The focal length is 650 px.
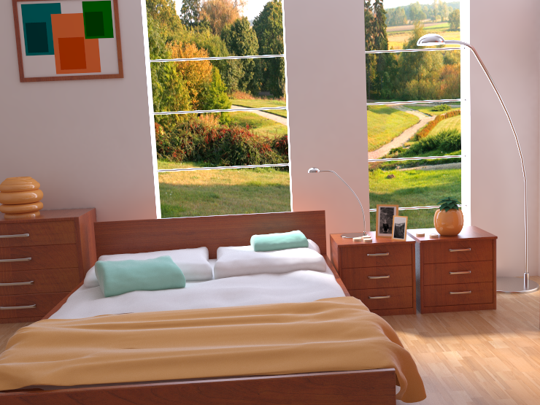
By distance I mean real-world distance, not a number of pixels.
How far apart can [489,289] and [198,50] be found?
12.1ft

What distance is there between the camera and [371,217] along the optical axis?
6315 millimetres

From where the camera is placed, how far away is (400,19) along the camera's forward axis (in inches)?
237

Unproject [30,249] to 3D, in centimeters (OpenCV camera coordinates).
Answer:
(-141, 28, 385)

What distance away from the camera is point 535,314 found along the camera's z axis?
11.6ft

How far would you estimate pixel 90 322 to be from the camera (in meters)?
2.69

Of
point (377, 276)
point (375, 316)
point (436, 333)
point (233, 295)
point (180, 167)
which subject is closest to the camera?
point (375, 316)

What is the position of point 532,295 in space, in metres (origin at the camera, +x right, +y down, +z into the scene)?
(1.60, 0.57, 3.90)

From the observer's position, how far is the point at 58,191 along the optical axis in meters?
4.22

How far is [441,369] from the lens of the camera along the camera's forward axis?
2.84 metres

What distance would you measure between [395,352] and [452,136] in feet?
13.6

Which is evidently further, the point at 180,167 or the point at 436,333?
the point at 180,167

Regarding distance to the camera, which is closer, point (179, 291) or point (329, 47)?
point (179, 291)

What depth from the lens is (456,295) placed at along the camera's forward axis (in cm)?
366

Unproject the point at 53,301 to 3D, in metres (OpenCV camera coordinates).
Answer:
(-1.29, 0.59, 3.89)

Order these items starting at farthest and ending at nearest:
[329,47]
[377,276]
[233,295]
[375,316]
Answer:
[329,47]
[377,276]
[233,295]
[375,316]

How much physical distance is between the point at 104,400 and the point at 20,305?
204 cm

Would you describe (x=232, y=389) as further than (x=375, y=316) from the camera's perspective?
No

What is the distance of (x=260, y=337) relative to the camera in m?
2.41

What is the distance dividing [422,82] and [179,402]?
467 centimetres

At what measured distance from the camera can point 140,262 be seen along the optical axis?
3.36 meters

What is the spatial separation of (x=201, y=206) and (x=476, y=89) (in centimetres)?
302

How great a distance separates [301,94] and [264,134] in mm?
2122
